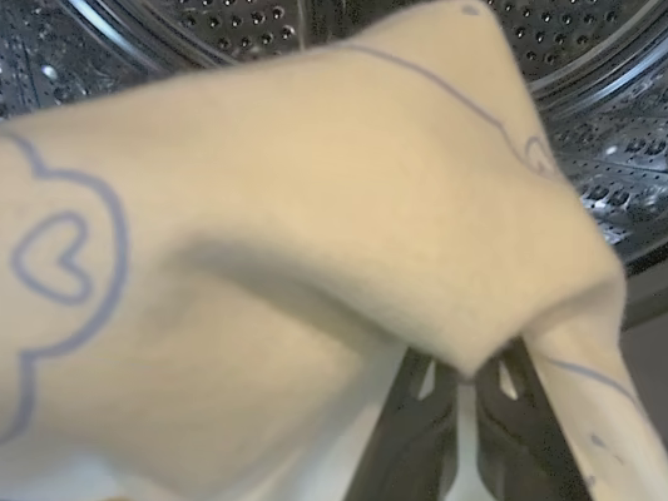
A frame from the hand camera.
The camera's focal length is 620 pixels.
**Question:** Is the spot at [603, 122] nearer the camera than the spot at [261, 44], or is it the reverse?
**Answer:** spot at [603, 122]

**Question:** The spot at [633, 26] is how far from the camera (inches)? No need to be exact. Number only.
**Answer:** 15

**Question:** How far is the spot at [577, 79] away from the spot at [603, 122] (inches)? No need to be exact. Number only.
**Answer:** 2

**Question:** Tell me how far into the scene the spot at [577, 79] sits, measured from the camera. (Unit: inches) No need to be exact. Number only.
**Answer:** 17

**Question:** If you stretched a string from the spot at [633, 26] straight to the spot at [261, 44], how long would it be (inches)? No need to be exact. Number only.
**Answer:** 11

